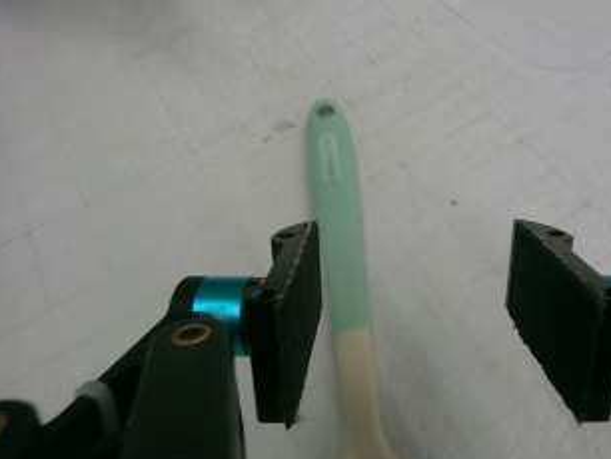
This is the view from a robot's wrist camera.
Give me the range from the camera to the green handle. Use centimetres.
18.4
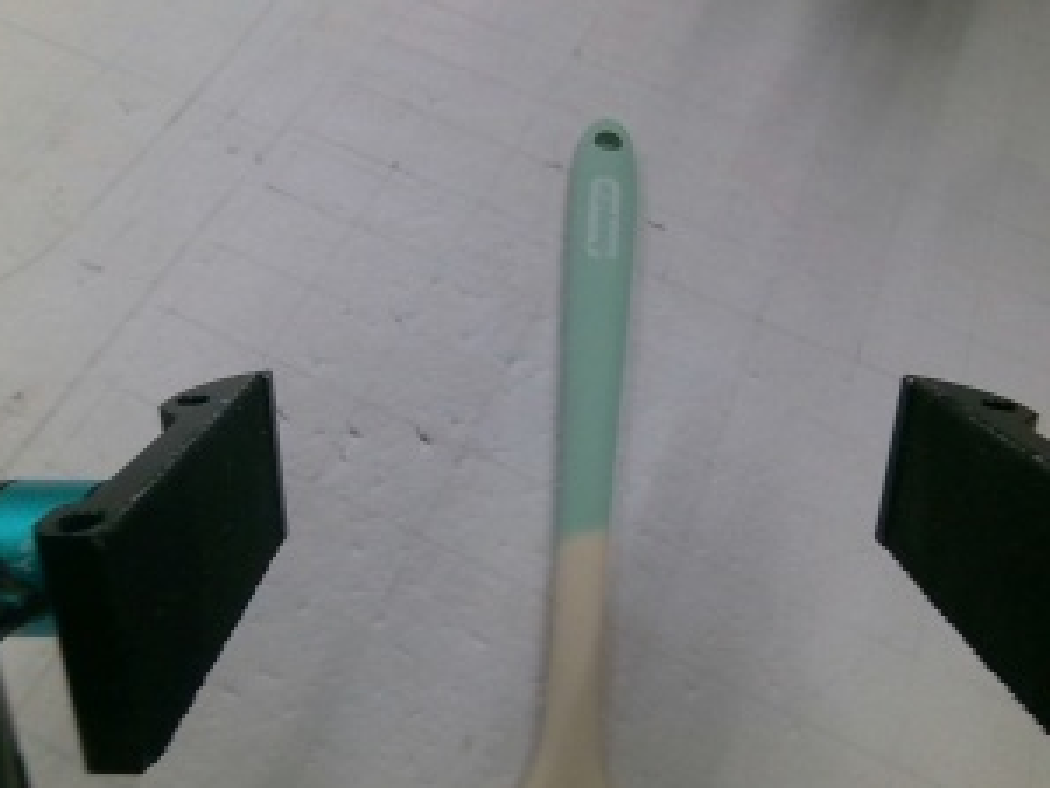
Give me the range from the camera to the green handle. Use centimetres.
19.2
